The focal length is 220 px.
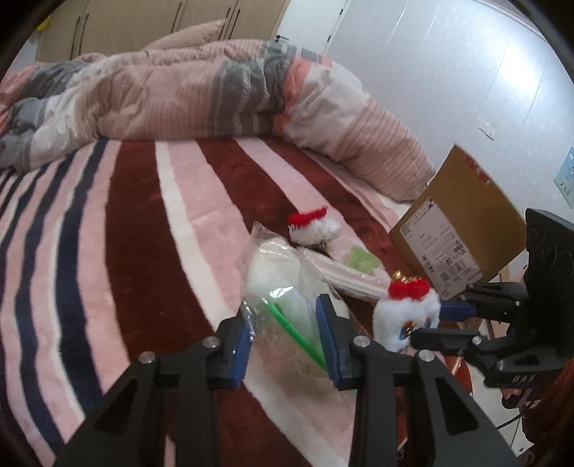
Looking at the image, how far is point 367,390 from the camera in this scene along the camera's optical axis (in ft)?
0.18

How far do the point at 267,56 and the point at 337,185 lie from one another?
0.29 m

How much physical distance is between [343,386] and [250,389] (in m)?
0.10

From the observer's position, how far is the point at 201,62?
292 mm

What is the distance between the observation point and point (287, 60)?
12.54 inches

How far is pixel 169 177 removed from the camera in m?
0.26

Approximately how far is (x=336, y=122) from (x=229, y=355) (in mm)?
382

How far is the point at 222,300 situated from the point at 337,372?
0.13 meters

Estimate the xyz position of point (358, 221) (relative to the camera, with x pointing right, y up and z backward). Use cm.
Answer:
(10.6, 3.1, -30.7)

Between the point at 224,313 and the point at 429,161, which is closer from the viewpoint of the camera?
the point at 224,313

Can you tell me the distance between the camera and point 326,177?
37.3cm

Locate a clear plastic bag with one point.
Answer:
(283, 284)

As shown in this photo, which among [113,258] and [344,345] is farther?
[113,258]

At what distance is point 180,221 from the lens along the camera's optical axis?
214mm

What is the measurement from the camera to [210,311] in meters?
0.17

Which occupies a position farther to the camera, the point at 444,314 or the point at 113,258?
the point at 113,258

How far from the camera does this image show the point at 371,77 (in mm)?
1777

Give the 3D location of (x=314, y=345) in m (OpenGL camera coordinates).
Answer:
(0.016, -0.057, -0.113)
